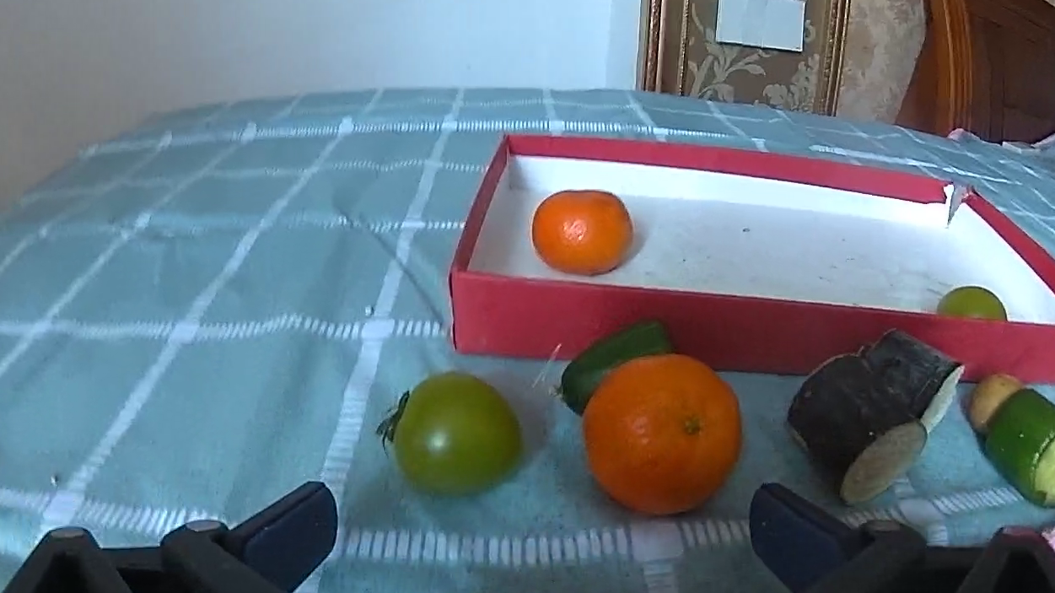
Operator: A point further along the ray from the green tomato at (456, 439) past the green fruit at (966, 301) lies on which side of the green fruit at (966, 301), left or right?
Robot: Right
Operator: If I add a logo on one half, which half makes it overlap the green fruit at (966, 301), left or right?
Robot: Right
Operator: In which direction, left or right, would the shallow red-edged box at (770, 263) travel across the frame if it were taken away from the middle?
Robot: Right
